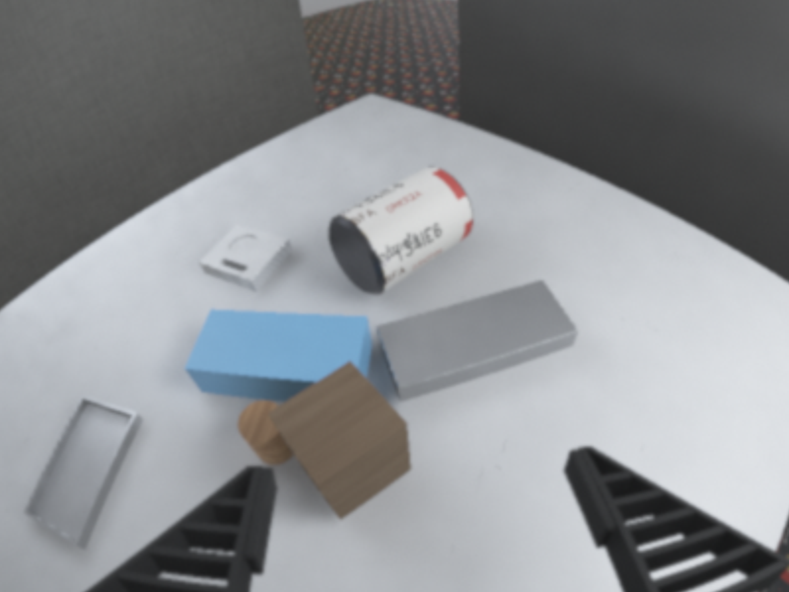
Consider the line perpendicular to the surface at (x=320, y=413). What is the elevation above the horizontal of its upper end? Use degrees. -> 90
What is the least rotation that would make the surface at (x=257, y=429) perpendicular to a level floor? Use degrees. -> 89
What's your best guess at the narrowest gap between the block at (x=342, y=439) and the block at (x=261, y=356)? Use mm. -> 6
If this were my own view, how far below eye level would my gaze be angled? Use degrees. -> 47
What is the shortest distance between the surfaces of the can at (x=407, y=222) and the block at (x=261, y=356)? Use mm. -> 35
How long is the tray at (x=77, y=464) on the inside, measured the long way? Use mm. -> 110
